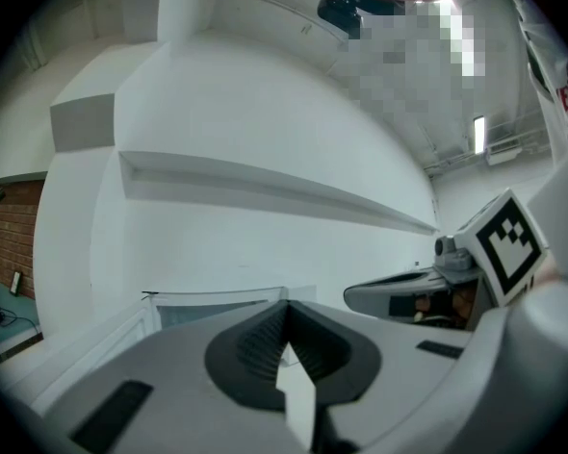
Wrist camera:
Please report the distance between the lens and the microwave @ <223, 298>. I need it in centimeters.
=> 31.4
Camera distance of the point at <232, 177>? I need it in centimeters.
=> 69.5
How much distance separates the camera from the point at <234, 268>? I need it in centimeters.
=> 65.6
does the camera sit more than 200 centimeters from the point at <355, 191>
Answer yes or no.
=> No.
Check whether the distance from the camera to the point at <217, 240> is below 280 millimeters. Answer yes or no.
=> No.
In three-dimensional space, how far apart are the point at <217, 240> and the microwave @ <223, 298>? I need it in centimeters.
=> 38.2
